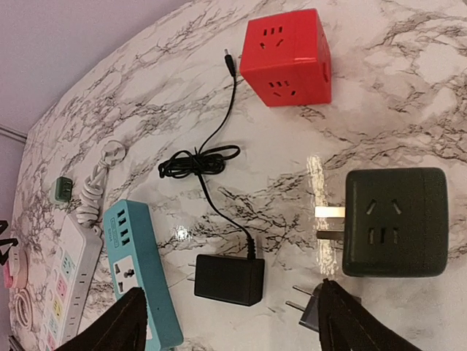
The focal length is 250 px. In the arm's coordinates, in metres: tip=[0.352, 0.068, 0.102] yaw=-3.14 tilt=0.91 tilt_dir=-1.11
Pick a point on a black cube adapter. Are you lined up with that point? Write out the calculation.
Black cube adapter: at (394, 221)
Spot straight below the gripper: (293, 279)
Gap right in the image ≈ 0.070 m
Gap up in the image ≈ 0.030 m
Image right, in the arm's axes = (cos(yaw), sin(yaw)) = (cos(-3.14), sin(-3.14)) = (-1.000, -0.002)
Image up, in the arm's axes = (-sin(yaw), cos(yaw)) = (0.002, -1.000)
Move = gap right × image right + gap up × image up = 0.070 × (-1.000, -0.002) + 0.030 × (0.002, -1.000) = (-0.070, -0.030) m
New position = tip + move = (0.352, 0.068) + (-0.070, -0.030) = (0.282, 0.038) m
Length of the move = √((-0.070)² + (-0.030)²) = 0.076 m
Lined up (within 0.02 m)? 0.076 ≥ 0.02, so no
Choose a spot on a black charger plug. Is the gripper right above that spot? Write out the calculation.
Black charger plug: at (228, 279)
Spot straight below the gripper: (293, 279)
Gap right in the image ≈ -0.041 m
Gap up in the image ≈ 0.002 m
Image right, in the arm's axes = (cos(yaw), sin(yaw)) = (cos(-3.14), sin(-3.14)) = (-1.000, -0.002)
Image up, in the arm's axes = (-sin(yaw), cos(yaw)) = (0.002, -1.000)
Move = gap right × image right + gap up × image up = -0.041 × (-1.000, -0.002) + 0.002 × (0.002, -1.000) = (0.041, -0.002) m
New position = tip + move = (0.352, 0.068) + (0.041, -0.002) = (0.393, 0.066) m
Length of the move = √(0.041² + (-0.002)²) = 0.041 m
Lined up (within 0.02 m)? 0.041 ≥ 0.02, so no
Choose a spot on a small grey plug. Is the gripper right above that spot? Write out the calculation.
Small grey plug: at (308, 307)
Spot straight below the gripper: (293, 279)
Gap right in the image ≈ 0.017 m
Gap up in the image ≈ -0.016 m
Image right, in the arm's axes = (cos(yaw), sin(yaw)) = (cos(-3.14), sin(-3.14)) = (-1.000, -0.002)
Image up, in the arm's axes = (-sin(yaw), cos(yaw)) = (0.002, -1.000)
Move = gap right × image right + gap up × image up = 0.017 × (-1.000, -0.002) + (-0.016) × (0.002, -1.000) = (-0.017, 0.016) m
New position = tip + move = (0.352, 0.068) + (-0.017, 0.016) = (0.335, 0.084) m
Length of the move = √((-0.017)² + 0.016²) = 0.023 m
Lined up (within 0.02 m)? 0.023 ≥ 0.02, so no
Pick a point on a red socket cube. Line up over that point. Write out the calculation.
Red socket cube: at (287, 58)
Spot straight below the gripper: (293, 279)
Gap right in the image ≈ 0.026 m (as if seen from straight overhead; perspective puts the point's pixel left of the landing spot)
Gap up in the image ≈ 0.143 m
Image right, in the arm's axes = (cos(yaw), sin(yaw)) = (cos(-3.14), sin(-3.14)) = (-1.000, -0.002)
Image up, in the arm's axes = (-sin(yaw), cos(yaw)) = (0.002, -1.000)
Move = gap right × image right + gap up × image up = 0.026 × (-1.000, -0.002) + 0.143 × (0.002, -1.000) = (-0.026, -0.143) m
New position = tip + move = (0.352, 0.068) + (-0.026, -0.143) = (0.326, -0.075) m
Length of the move = √((-0.026)² + (-0.143)²) = 0.145 m
Lined up before moving (within 0.02 m)? 0.145 ≥ 0.02, so no
